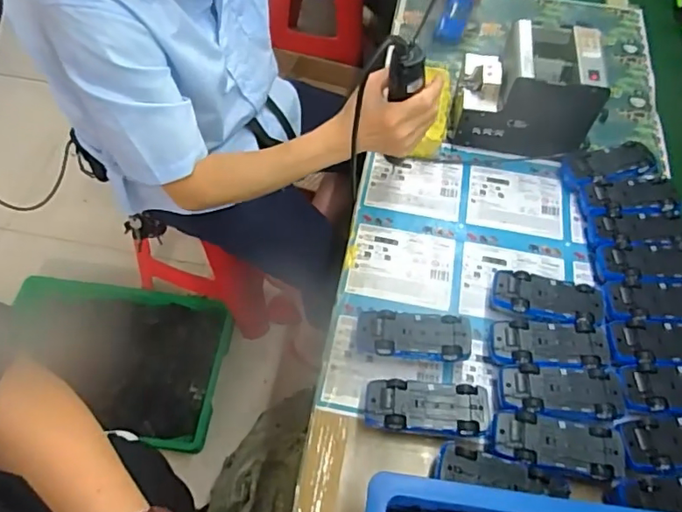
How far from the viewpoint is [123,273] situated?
147.5 centimetres

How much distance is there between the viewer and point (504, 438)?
0.55 metres

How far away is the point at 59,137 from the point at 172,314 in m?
0.95

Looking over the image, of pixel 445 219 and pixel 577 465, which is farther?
pixel 445 219

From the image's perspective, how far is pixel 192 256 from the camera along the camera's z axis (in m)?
1.50

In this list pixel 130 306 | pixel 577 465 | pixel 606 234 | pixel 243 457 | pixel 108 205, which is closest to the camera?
pixel 577 465

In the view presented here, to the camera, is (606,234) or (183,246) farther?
(183,246)

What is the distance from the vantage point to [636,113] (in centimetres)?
84.3

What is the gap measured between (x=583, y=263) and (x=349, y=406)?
1.198 feet

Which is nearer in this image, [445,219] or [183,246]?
[445,219]

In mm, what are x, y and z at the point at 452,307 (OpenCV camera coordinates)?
(138, 64, 657)

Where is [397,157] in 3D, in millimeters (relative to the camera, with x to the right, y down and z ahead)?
(71, -124, 659)

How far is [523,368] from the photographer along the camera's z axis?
58.5 centimetres

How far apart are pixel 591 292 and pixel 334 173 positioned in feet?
2.25

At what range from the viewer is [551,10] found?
0.99m

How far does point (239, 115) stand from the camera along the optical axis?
911mm

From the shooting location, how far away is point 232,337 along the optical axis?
135.3cm

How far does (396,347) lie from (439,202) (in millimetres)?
249

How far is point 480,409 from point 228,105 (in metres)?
0.63

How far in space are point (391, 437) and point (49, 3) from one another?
59.8 cm

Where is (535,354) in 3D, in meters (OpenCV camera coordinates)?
(0.217, 0.110, 0.591)

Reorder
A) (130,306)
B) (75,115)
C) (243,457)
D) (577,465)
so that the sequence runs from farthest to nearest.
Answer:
1. (130,306)
2. (243,457)
3. (75,115)
4. (577,465)

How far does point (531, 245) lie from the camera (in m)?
0.71
